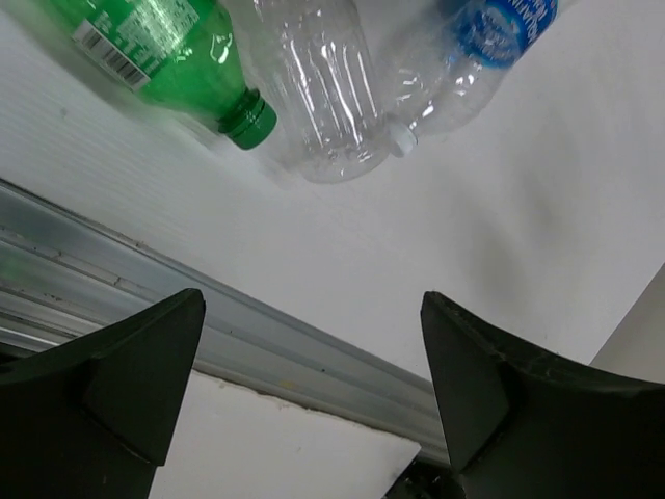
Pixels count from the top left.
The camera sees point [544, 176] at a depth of 17.5 in.
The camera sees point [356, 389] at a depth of 17.1 in.
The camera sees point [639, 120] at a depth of 19.5 in.
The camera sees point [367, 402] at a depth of 17.8 in.
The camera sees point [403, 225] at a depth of 14.6 in.
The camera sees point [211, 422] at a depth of 13.6 in.
